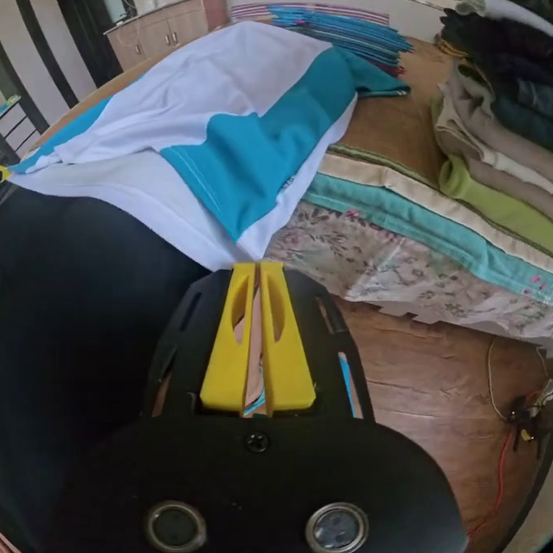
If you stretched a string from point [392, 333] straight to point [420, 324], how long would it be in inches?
Approx. 4.7 inches.
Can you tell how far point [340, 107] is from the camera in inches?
Approx. 10.0 inches.
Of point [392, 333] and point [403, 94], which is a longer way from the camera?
Point [392, 333].
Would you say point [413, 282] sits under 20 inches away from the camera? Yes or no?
Yes.
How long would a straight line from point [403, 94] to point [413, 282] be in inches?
Approx. 15.9 inches.
